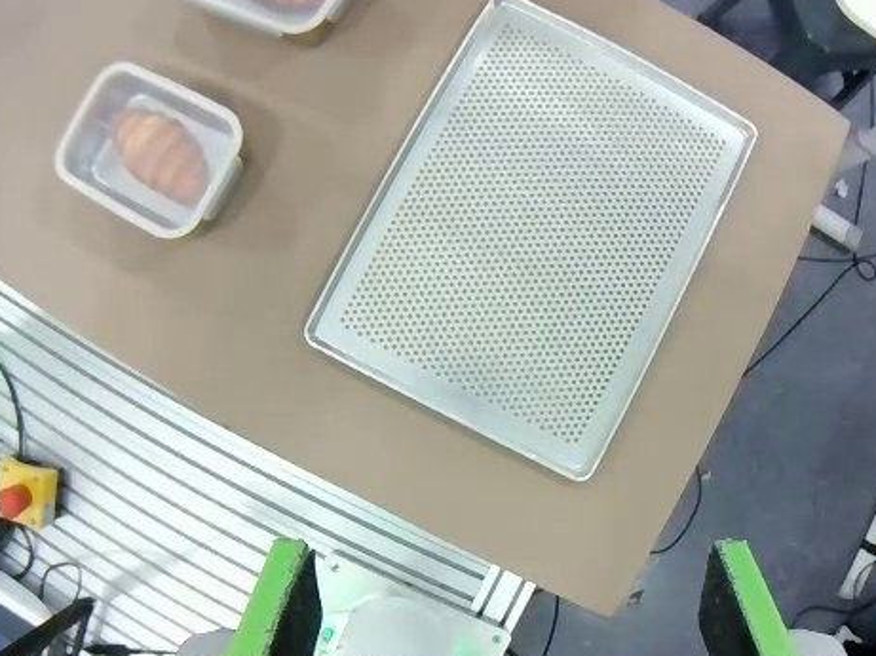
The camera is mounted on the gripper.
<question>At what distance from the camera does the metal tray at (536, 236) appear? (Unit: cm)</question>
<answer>In camera coordinates, the metal tray at (536, 236) has a depth of 65.0 cm.</answer>
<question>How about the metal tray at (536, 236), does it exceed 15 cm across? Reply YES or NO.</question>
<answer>YES</answer>
